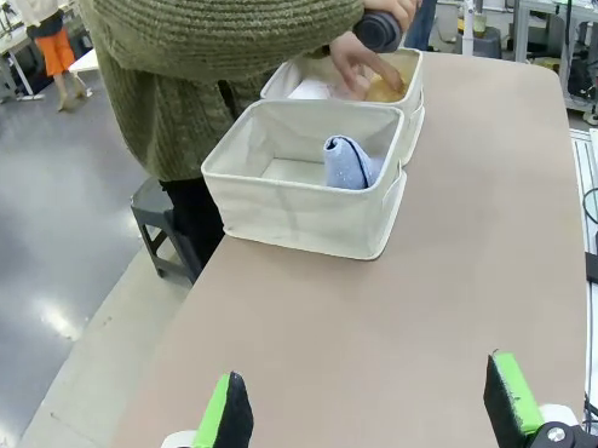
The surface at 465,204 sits 70.9 cm from the camera.
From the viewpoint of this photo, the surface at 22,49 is 370.3 cm away.
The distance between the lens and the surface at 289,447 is 48.3 cm.
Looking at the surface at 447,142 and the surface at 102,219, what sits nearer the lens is the surface at 447,142.
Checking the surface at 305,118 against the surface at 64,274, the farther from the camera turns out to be the surface at 64,274.
